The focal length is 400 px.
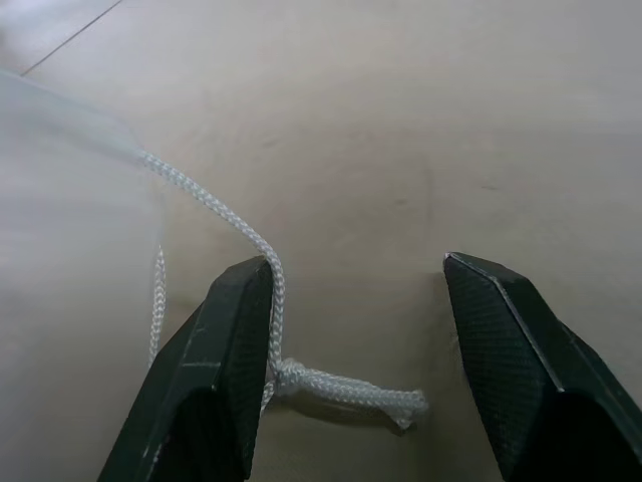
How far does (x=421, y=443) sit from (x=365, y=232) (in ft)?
0.187

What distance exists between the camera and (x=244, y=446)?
67 millimetres

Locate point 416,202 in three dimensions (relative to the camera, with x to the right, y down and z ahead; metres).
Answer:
(0.029, -0.012, 0.120)

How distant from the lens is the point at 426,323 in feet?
0.320

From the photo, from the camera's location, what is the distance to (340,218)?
0.121 meters

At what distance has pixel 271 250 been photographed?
0.358ft

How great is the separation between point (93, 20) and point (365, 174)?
0.201 metres

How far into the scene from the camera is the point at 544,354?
0.200 feet

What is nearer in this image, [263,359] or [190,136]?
[263,359]

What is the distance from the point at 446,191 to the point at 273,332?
2.65 inches

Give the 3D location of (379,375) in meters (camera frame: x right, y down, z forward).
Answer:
(0.013, 0.030, 0.091)

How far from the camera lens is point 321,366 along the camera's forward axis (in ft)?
0.307

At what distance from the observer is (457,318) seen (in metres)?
0.088

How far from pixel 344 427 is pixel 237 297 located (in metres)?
0.041

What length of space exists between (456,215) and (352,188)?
0.108ft

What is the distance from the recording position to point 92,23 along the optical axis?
0.723 feet

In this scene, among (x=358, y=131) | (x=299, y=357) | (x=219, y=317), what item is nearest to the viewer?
(x=219, y=317)

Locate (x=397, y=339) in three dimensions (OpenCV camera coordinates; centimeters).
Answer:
(1.8, 2.3, 9.5)

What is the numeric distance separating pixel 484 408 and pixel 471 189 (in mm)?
67

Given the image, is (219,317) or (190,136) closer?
(219,317)

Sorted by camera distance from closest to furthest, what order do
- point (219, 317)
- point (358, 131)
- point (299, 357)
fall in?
point (219, 317), point (299, 357), point (358, 131)

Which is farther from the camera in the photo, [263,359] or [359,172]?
[359,172]

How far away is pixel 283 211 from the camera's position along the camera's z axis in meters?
0.125
